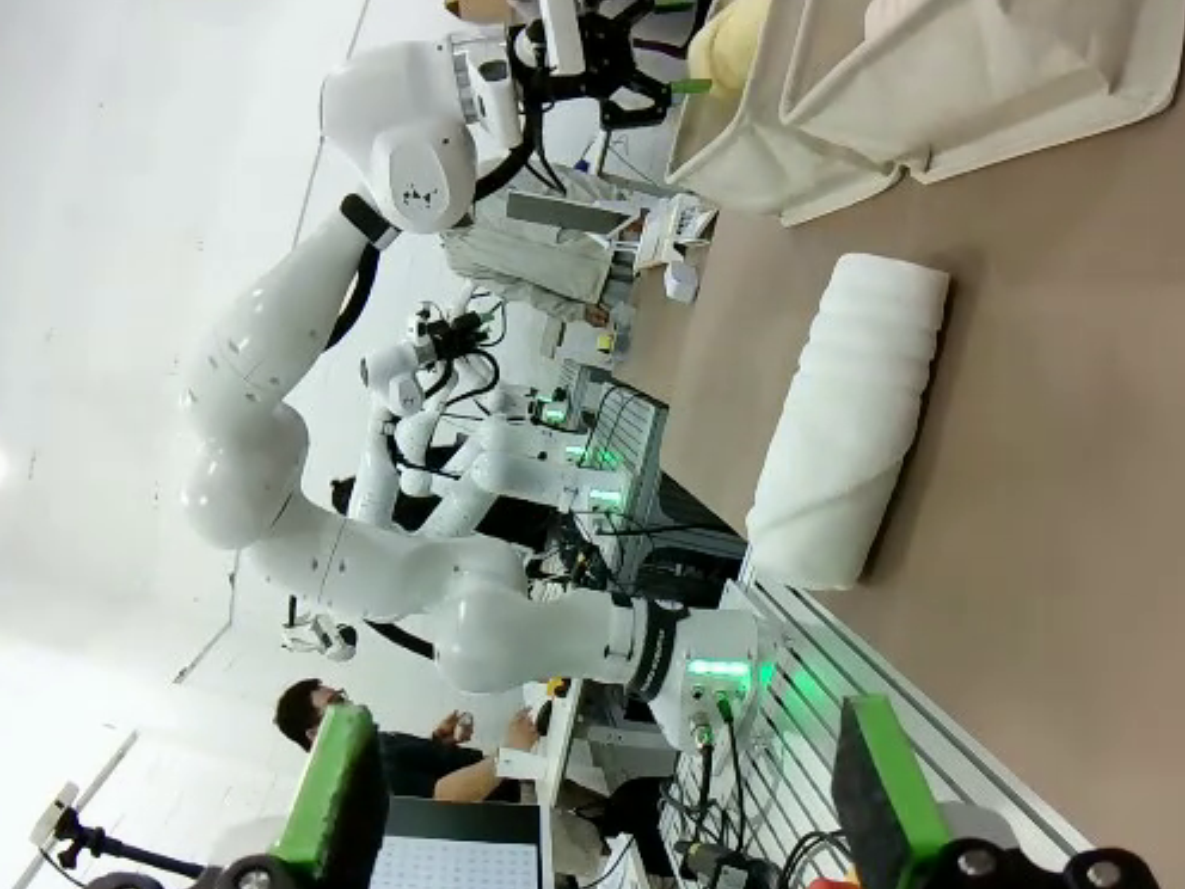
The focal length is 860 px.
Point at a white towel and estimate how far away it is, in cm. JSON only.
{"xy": [851, 421], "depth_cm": 50.9}
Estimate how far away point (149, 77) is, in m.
4.432
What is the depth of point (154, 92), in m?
4.459
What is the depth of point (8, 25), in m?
3.982
